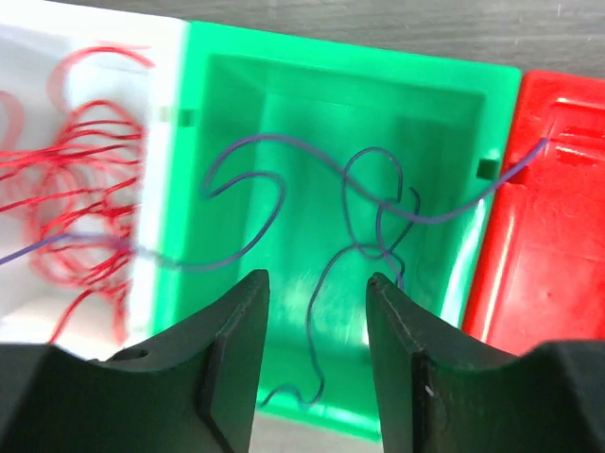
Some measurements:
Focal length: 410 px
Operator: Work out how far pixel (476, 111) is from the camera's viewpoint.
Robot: Around 14.4cm.
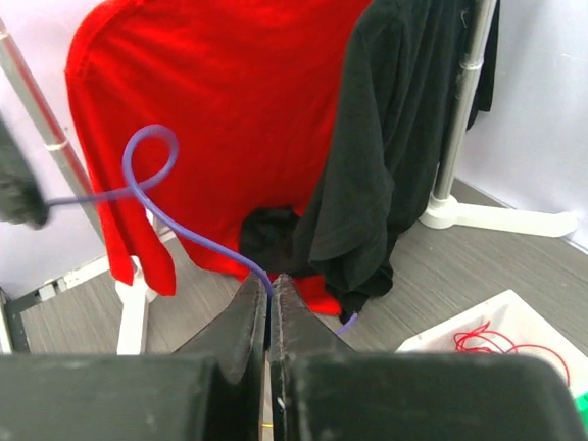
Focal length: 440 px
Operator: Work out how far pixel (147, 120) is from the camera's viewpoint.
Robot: Around 41.5cm.
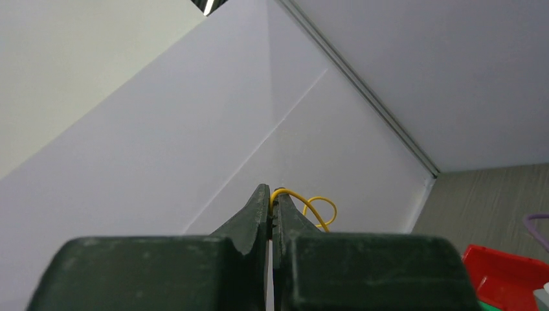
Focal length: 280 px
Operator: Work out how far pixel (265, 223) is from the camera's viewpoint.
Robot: Around 9.4cm.
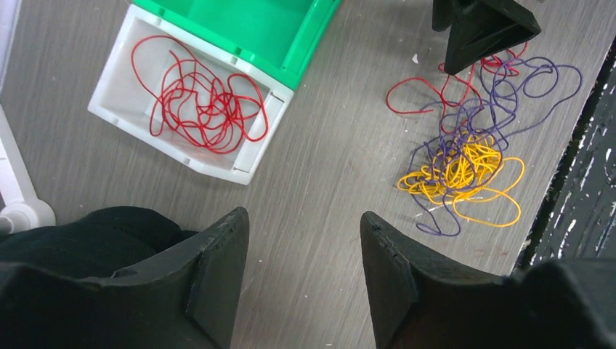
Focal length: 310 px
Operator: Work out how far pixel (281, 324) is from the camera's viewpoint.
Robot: Around 40.6cm.
